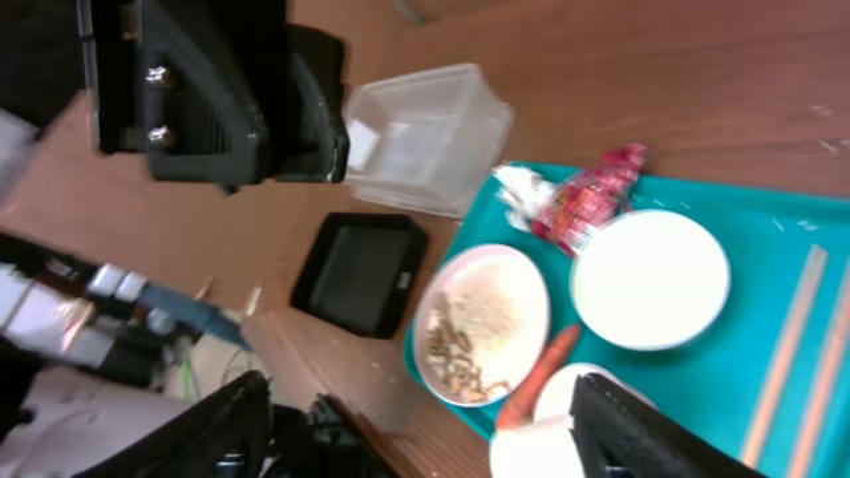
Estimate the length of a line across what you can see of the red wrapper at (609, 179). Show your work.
Physical size ≈ 12.8 cm
Edge pixels: (548, 239), (643, 147)
Size in pixels = √((643 − 548)² + (239 − 147)²) = 132 px
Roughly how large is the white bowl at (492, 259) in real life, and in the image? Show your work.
Physical size ≈ 18.5 cm
Edge pixels: (443, 400), (518, 251)
Size in pixels = √((518 − 443)² + (400 − 251)²) = 167 px
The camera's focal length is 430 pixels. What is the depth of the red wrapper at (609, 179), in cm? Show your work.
Distance = focal length × physical size / size in pixels = 430 × 12.8 / 132 = 41.7 cm
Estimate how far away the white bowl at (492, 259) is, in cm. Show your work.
Distance = focal length × physical size / size in pixels = 430 × 18.5 / 167 = 47.6 cm
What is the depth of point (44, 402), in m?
0.296
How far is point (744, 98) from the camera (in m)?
0.410
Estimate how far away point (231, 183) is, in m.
0.133
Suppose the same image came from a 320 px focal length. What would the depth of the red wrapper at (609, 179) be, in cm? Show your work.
Distance = focal length × physical size / size in pixels = 320 × 12.8 / 132 = 31.0 cm
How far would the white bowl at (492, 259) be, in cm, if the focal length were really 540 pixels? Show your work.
Distance = focal length × physical size / size in pixels = 540 × 18.5 / 167 = 59.8 cm
